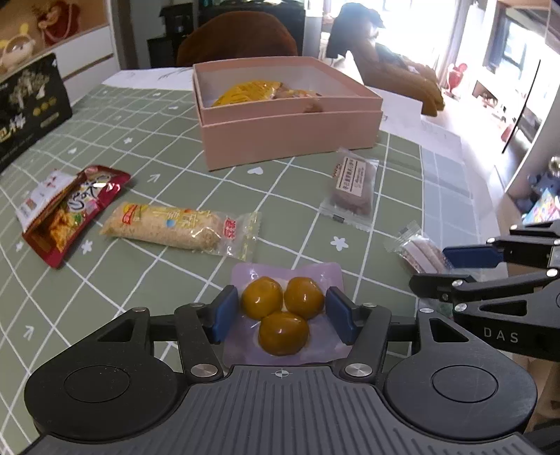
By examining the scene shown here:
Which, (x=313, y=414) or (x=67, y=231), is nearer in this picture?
(x=313, y=414)

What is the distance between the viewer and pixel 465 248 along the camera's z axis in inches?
6.70

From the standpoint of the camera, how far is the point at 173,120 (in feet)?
1.076

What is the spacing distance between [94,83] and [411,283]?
1539mm

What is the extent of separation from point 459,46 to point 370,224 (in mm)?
4753

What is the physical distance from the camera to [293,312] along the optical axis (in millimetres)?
142

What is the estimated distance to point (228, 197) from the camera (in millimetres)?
229

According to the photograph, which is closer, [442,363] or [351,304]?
[442,363]

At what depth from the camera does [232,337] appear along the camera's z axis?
0.138 m

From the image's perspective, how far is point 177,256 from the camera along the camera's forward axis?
186mm

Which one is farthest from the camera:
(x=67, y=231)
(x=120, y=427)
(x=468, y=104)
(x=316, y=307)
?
(x=468, y=104)

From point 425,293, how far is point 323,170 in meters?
0.159

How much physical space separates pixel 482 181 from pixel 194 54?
3.617 feet

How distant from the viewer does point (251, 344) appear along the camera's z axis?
13.6cm

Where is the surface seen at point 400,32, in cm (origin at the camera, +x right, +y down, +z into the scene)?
(201.4, -331.2, 309.2)

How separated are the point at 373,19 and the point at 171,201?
209.0cm

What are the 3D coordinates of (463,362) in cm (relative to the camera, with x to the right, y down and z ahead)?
(5.1, 3.7, 5.3)

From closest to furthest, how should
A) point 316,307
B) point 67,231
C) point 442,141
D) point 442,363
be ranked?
point 442,363 → point 316,307 → point 67,231 → point 442,141

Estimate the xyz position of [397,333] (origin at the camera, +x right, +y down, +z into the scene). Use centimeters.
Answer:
(4.4, 3.9, 8.7)

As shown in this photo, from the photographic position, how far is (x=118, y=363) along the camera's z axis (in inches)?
2.17

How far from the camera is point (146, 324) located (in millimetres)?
79

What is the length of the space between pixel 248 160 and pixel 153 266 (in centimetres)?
14.1

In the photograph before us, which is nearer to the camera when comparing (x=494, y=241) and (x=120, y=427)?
(x=120, y=427)
